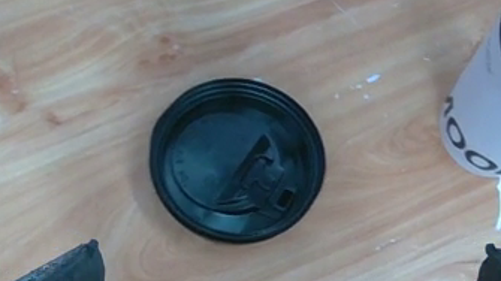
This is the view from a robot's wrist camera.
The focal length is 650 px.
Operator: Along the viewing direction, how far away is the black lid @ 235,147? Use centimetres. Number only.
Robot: 35.2
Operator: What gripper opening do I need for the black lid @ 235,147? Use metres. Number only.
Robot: 0.091
